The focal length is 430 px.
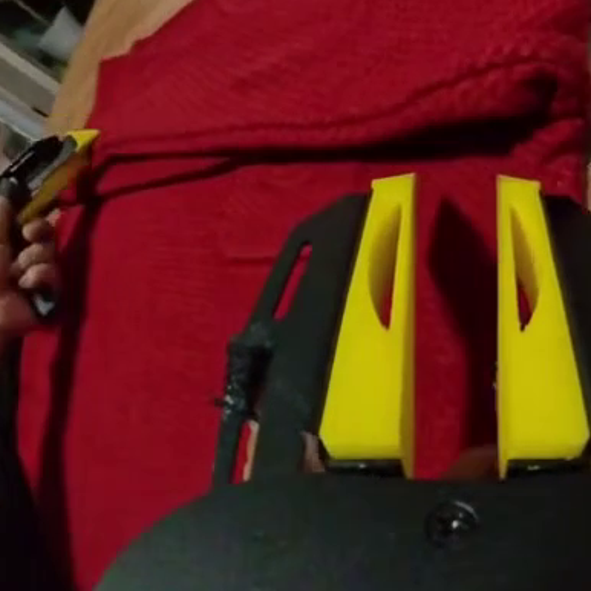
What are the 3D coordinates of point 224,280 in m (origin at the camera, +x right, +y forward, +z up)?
(-0.044, 0.271, 0.008)

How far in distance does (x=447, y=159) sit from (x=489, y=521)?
17.1 centimetres

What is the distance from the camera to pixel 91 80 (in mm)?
690

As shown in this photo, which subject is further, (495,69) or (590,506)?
(495,69)

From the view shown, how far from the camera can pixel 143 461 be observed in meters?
0.280

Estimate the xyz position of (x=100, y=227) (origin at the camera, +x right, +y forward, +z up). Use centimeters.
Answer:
(-19.3, 40.9, 5.6)

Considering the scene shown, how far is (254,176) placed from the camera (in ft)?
0.899

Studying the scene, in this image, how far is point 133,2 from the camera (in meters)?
0.717

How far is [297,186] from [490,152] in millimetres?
116

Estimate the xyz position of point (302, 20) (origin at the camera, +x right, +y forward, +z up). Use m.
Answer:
(-0.008, 0.265, 0.189)

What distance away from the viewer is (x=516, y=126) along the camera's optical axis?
15.8 cm

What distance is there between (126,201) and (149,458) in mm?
221

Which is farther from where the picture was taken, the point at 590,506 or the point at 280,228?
the point at 280,228

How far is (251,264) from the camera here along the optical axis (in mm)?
258

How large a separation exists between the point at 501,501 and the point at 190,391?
0.779ft

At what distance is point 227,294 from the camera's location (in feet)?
0.873

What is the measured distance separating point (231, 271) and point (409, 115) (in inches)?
5.66

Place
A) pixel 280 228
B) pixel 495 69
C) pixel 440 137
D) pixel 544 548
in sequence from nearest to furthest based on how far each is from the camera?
pixel 544 548 → pixel 495 69 → pixel 440 137 → pixel 280 228

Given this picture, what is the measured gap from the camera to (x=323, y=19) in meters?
0.248

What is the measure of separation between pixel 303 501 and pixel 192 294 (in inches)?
9.49

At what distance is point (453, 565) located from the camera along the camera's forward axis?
4.6cm

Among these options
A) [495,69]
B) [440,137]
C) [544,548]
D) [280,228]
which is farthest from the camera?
[280,228]

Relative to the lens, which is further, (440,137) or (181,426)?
(181,426)
